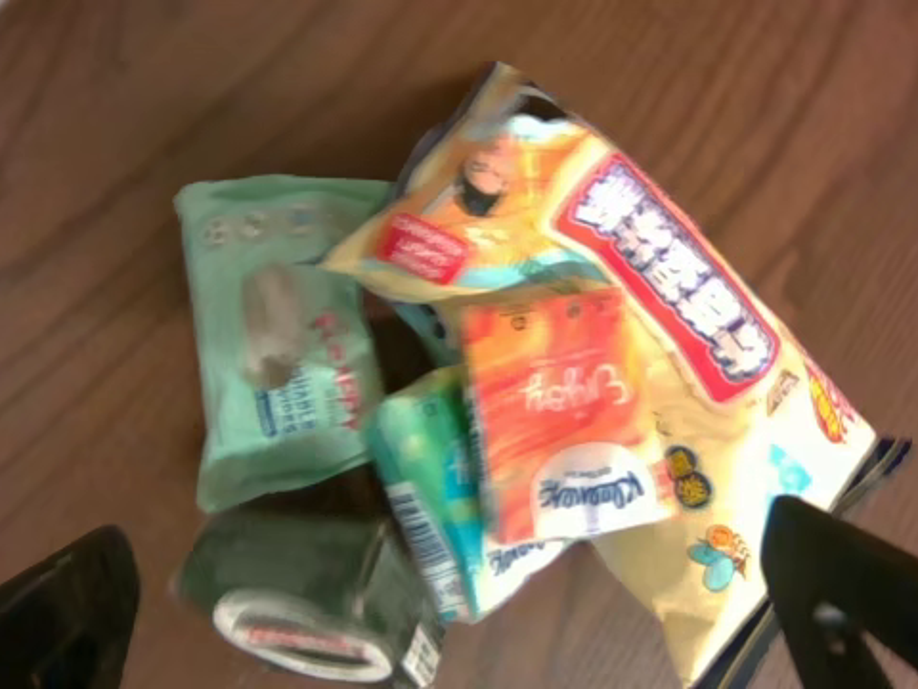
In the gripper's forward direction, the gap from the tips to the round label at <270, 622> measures 6.0 centimetres.
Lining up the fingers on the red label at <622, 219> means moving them 6.0 centimetres to the right and 2.5 centimetres up.
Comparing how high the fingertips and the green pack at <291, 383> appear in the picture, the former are lower.
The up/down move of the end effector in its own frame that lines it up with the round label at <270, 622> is 8.0 centimetres down.
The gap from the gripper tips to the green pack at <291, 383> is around 11.9 centimetres.
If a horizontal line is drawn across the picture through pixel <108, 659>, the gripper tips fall above it.
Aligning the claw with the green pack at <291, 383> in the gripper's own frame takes 4.6 centimetres to the left and 2.5 centimetres down.
